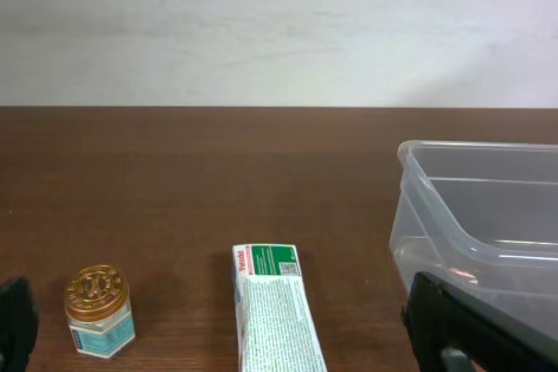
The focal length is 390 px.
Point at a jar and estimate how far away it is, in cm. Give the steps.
Position in the image: (96, 300)
Edge pixels: (67, 316), (131, 308)
Size in pixels = √((131 - 67)² + (316 - 308)²) = 64 px
True size ≈ 3.9 cm
Depth = focal length · true size / size in pixels = 390 · 3.9 / 64 = 23.8 cm
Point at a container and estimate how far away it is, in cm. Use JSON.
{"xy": [499, 225], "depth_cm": 34.2}
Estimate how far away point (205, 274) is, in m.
0.323
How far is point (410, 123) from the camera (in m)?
0.581
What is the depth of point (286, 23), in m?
0.568
